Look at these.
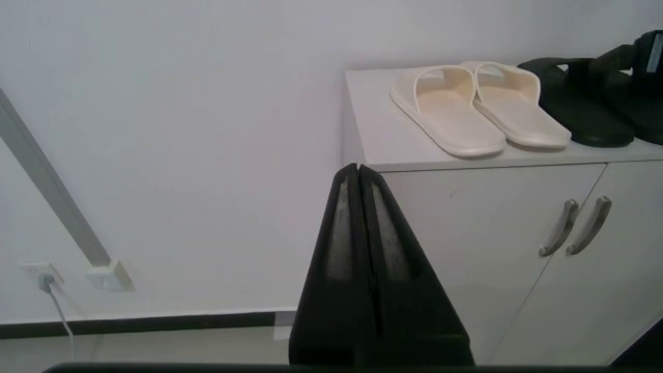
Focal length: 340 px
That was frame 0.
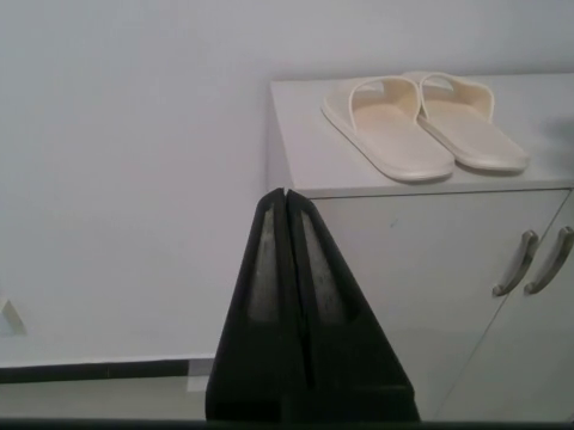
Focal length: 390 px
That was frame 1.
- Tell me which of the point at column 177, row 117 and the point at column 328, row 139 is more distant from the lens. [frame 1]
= point at column 177, row 117
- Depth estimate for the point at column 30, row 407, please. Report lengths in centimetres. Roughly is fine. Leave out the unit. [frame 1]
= 68
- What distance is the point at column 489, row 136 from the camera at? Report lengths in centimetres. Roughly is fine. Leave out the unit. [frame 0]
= 27
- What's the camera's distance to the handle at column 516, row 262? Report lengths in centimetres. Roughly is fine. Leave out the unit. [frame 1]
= 34
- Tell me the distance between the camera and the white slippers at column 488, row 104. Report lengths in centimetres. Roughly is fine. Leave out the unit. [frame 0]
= 31
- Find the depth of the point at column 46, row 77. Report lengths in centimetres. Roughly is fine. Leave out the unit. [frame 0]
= 43
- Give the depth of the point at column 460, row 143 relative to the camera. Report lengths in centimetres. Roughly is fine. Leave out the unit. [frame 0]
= 27
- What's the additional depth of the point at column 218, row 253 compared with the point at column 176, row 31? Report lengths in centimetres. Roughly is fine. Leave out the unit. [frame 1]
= 18
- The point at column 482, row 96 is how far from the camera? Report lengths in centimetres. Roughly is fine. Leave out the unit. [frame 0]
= 33
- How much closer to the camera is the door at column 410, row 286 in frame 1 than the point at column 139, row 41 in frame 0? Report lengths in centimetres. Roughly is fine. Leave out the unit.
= 7
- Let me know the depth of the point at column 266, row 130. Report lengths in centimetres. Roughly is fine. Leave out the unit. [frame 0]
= 49
